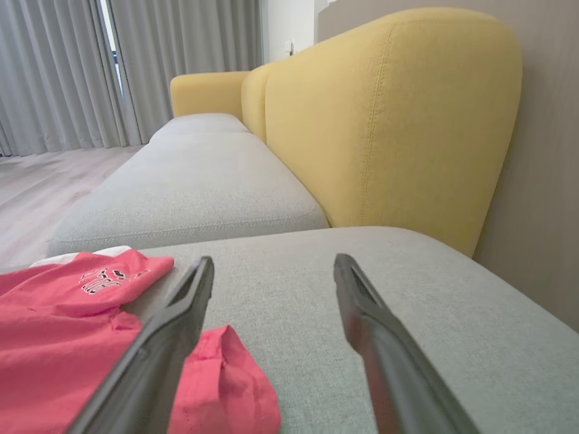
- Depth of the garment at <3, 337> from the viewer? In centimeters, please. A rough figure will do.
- about 18cm
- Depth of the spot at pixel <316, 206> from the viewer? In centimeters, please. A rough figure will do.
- about 65cm
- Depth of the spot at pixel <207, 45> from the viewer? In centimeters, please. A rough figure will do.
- about 313cm
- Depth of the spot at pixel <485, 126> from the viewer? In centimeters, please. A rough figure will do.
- about 54cm
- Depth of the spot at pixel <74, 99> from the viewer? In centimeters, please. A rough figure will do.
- about 300cm
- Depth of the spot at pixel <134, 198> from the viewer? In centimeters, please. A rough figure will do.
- about 61cm
